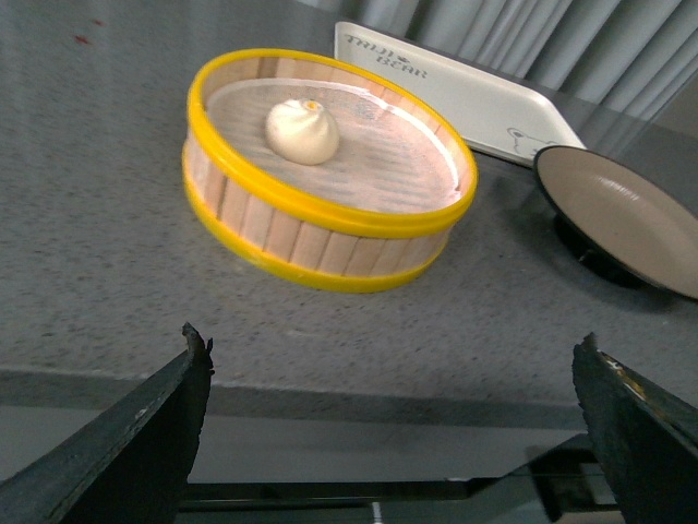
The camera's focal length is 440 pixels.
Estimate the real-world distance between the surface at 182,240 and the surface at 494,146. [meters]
0.382 meters
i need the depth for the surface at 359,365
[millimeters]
257 millimeters
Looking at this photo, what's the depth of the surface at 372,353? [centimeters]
26.7 centimeters
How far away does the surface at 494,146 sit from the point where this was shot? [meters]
0.510 meters
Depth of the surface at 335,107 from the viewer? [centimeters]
41.0 centimeters
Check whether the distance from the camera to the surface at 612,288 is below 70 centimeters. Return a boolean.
true
